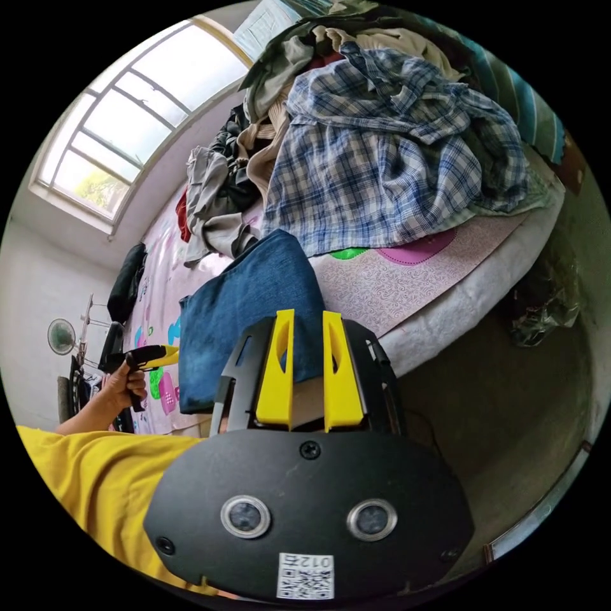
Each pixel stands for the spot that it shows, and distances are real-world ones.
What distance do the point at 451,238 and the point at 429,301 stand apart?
144 mm

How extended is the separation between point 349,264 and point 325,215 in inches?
5.77

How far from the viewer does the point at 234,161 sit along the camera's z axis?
1.988 ft

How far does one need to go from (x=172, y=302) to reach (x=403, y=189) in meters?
0.85

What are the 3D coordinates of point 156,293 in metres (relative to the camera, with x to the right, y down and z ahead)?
(-0.834, -0.109, 0.793)

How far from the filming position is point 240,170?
20.32 inches

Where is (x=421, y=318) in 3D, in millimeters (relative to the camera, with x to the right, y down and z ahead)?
(185, 9, 251)

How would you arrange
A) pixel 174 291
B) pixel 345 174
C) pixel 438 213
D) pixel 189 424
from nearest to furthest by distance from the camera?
pixel 438 213 → pixel 345 174 → pixel 189 424 → pixel 174 291

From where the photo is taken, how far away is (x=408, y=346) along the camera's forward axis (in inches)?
9.99

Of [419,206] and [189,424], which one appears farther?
[189,424]

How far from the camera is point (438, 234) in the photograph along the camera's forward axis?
10.44 inches

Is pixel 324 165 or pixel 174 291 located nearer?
pixel 324 165

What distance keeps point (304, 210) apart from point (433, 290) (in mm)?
339

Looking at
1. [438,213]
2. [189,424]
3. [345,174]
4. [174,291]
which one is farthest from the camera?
[174,291]

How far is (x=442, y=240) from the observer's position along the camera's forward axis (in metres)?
0.26

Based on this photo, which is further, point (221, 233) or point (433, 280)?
point (221, 233)

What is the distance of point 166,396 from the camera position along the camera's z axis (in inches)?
19.94

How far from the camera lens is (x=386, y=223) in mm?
293

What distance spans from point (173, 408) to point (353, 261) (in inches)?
28.10

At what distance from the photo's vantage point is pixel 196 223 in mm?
565

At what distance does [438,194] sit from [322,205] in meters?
0.25

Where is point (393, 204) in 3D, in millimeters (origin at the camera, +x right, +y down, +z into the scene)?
(159, -196, 268)

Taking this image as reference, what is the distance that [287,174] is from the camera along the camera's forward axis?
1.195 feet
